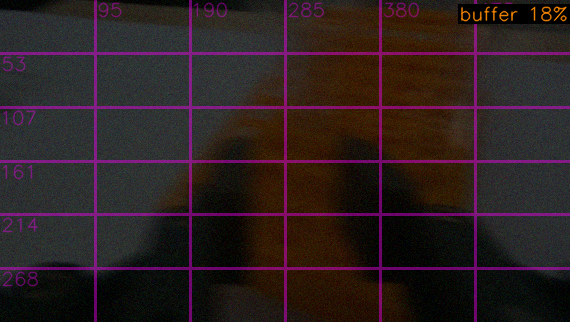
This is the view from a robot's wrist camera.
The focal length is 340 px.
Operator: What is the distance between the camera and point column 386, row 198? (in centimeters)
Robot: Estimated at 7.5 centimeters.
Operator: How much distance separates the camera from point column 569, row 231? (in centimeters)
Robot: About 18.5 centimeters.
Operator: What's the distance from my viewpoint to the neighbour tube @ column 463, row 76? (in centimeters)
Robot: That's 13.3 centimeters.
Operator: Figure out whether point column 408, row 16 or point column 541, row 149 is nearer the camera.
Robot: Going with point column 541, row 149.
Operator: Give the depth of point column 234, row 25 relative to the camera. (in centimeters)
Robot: 45.3 centimeters or so.
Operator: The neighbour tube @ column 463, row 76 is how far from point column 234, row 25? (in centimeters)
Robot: I get 37.9 centimeters.
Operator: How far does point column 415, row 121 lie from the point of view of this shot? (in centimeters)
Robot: It's about 17.9 centimeters away.
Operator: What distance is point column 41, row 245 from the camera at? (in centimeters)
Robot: It's about 20.1 centimeters away.
